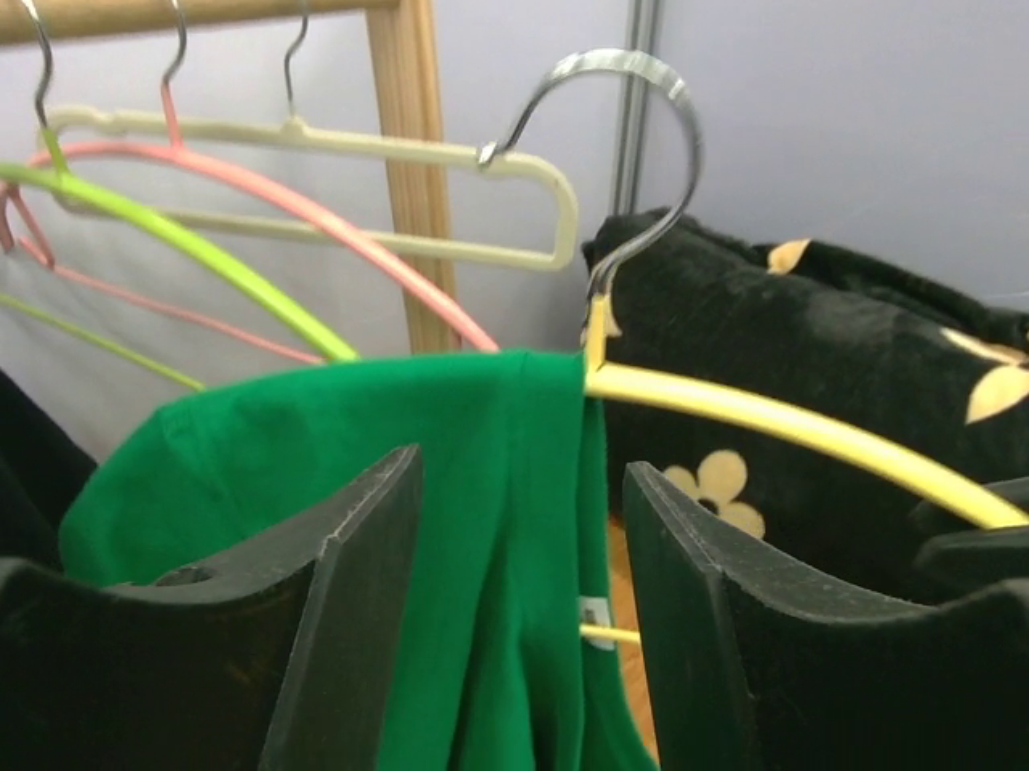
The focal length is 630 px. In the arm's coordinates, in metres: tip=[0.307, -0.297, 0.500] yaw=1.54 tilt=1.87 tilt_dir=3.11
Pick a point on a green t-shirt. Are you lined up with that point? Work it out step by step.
Green t-shirt: pixel (499, 681)
Where the gripper would land if lowered vertically: (518, 752)
Gap right in the image ≈ -0.007 m
Gap up in the image ≈ 0.014 m
Image right, in the arm's axes = (cos(yaw), sin(yaw)) = (cos(1.54), sin(1.54)) = (0.031, 1.000)
Image up, in the arm's axes = (-sin(yaw), cos(yaw)) = (-1.000, 0.031)
Move = gap right × image right + gap up × image up = -0.007 × (0.031, 1.000) + 0.014 × (-1.000, 0.031) = (-0.014, -0.007) m
Target = tip + move = (0.307, -0.297) + (-0.014, -0.007) = (0.293, -0.304) m
Length of the move = √((-0.014)² + (-0.007)²) = 0.016 m
Lined up (within 0.02 m)? 0.016 < 0.02, so yes
